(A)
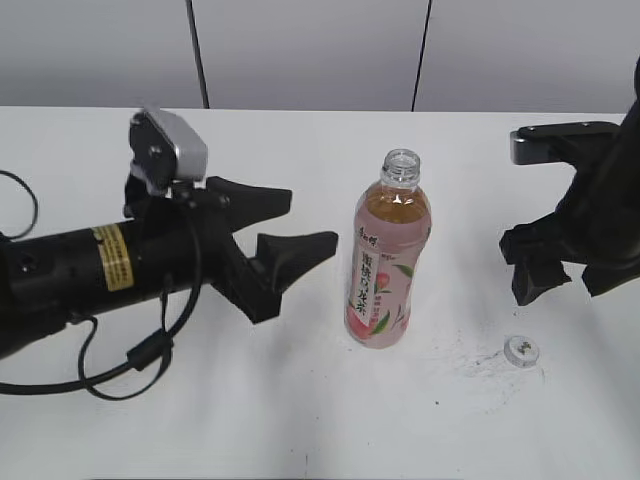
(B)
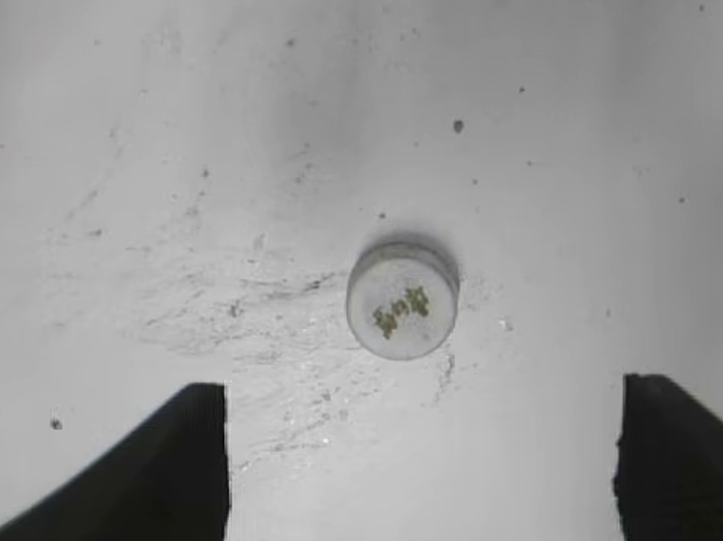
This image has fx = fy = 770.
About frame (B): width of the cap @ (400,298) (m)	0.028
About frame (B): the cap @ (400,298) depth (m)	0.197
